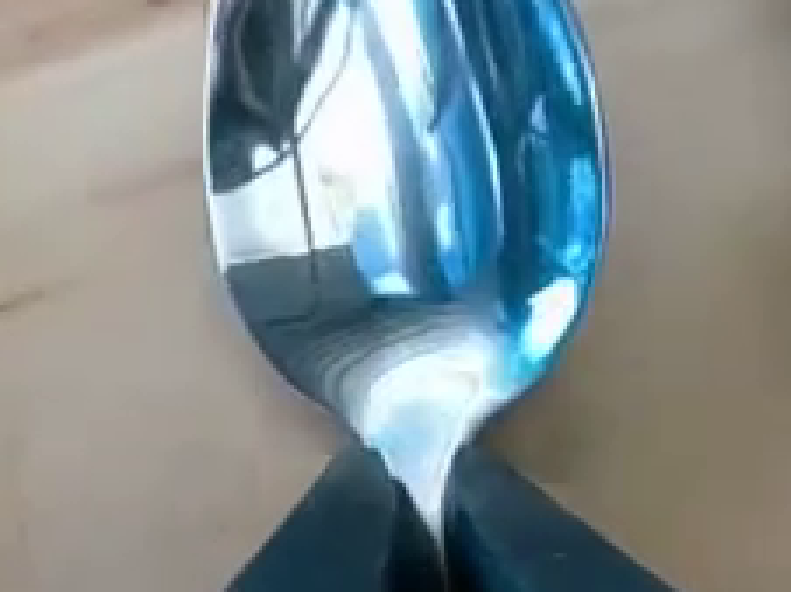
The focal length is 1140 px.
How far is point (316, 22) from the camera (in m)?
0.119
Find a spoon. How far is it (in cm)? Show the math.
Location: (404, 120)
Edges: (208, 166), (607, 166)
Size in the image = 607 - 208 = 399 px
Physical size ≈ 4.2 cm
Distance from the camera = focal length × physical size / size in the image = 1140 × 4.2 / 399 = 12.0 cm
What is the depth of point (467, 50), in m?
0.114
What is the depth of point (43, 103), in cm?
14.0
